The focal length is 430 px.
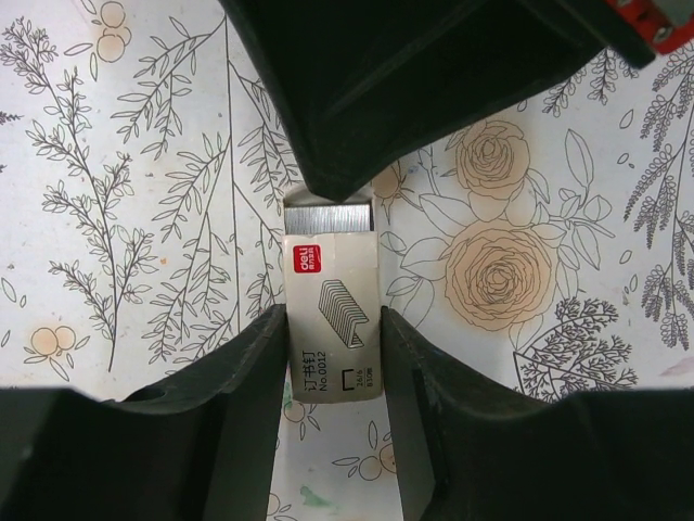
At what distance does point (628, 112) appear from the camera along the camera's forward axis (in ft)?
0.472

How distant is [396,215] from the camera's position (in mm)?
147

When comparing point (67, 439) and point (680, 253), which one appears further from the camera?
point (680, 253)

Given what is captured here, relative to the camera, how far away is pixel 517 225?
0.148 metres

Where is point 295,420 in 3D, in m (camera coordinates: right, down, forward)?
(-0.016, 0.057, 0.156)

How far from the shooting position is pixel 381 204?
0.147 meters

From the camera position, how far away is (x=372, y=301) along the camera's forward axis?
5.23 inches

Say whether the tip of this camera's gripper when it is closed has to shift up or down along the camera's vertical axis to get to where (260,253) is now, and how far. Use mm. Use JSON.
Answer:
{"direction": "up", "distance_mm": 22}

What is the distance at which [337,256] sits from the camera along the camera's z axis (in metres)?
0.130

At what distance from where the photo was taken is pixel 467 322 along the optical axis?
0.153 metres

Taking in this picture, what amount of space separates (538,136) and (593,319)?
0.069 metres

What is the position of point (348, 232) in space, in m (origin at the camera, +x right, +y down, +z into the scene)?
(0.003, -0.010, 0.131)

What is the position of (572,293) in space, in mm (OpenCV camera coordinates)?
(84, 10, 152)

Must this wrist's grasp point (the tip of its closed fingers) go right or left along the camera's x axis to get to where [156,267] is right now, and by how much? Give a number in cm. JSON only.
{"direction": "left", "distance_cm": 6.2}

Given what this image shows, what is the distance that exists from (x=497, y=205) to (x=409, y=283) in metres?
0.041

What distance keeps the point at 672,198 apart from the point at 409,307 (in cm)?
10.0

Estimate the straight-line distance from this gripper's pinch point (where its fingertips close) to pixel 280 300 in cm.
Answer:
2.0

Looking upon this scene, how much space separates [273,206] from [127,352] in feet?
0.245

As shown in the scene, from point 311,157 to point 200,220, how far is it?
5.8 cm

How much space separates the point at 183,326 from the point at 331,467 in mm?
76

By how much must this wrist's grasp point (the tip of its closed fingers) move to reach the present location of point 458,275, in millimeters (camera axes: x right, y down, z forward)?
(44, -14, 1)

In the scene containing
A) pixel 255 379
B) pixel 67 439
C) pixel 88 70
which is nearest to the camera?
pixel 67 439

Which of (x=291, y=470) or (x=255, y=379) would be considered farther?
(x=291, y=470)

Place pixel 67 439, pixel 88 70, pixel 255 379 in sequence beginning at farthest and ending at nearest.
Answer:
pixel 88 70 > pixel 255 379 > pixel 67 439

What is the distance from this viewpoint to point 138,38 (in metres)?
0.139

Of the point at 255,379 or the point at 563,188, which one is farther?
the point at 563,188

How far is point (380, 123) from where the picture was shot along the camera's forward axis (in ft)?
0.325
